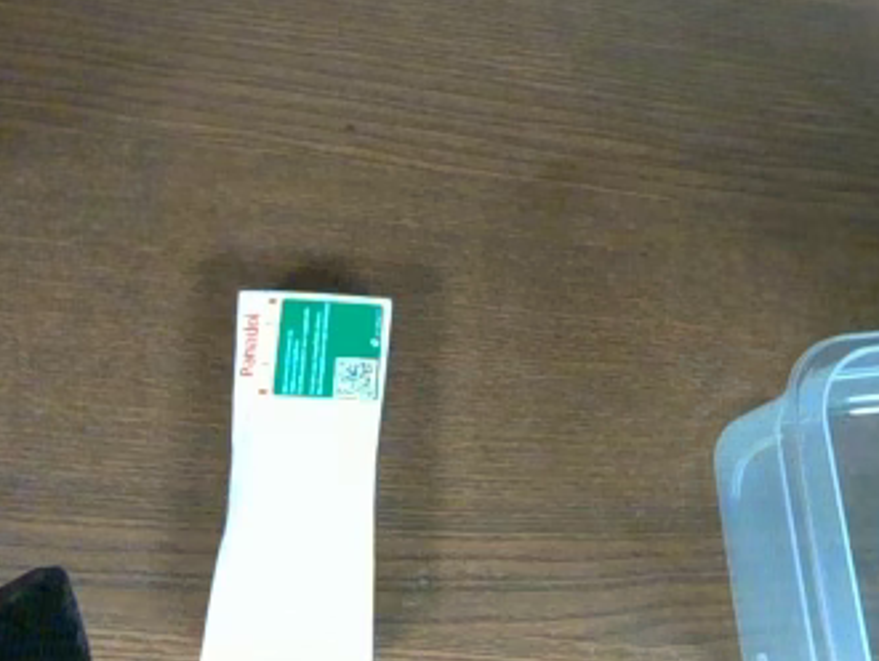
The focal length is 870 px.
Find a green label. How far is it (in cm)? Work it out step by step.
Position in the image: (328, 329)
Edge pixels: (279, 346), (383, 351)
Size in the image = √((383 − 279)² + (351 − 346)²) = 104 px
Physical size ≈ 3.4 cm
Depth = focal length × physical size ÷ size in the image = 870 × 3.4 ÷ 104 = 28.4 cm
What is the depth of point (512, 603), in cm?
30.0
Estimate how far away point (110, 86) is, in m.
0.335
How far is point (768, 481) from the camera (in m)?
0.299
